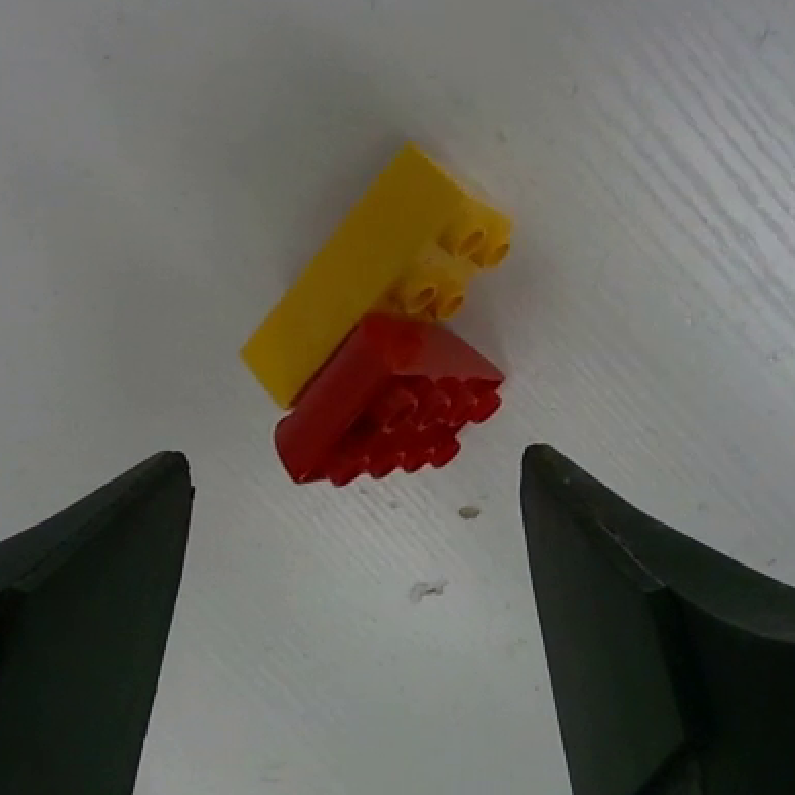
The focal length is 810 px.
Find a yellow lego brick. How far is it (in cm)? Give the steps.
Location: (404, 253)
Edges: (280, 405), (464, 190)
Span in the image = sqrt((464 - 280)^2 + (405 - 190)^2) = 283 px
Actual span ≈ 6.2 cm
Depth = focal length * actual span / span in the image = 810 * 6.2 / 283 = 17.7 cm
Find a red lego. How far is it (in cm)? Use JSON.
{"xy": [386, 406], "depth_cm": 16.1}
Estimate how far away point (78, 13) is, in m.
0.20
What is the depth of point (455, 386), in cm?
18.3
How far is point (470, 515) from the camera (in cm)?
22.1
